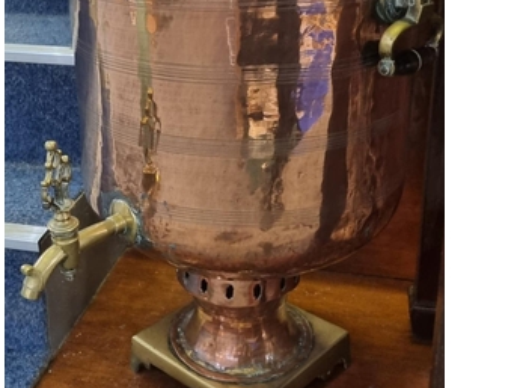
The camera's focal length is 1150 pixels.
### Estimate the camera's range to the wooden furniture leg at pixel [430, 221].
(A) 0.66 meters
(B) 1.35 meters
(B) 1.35 meters

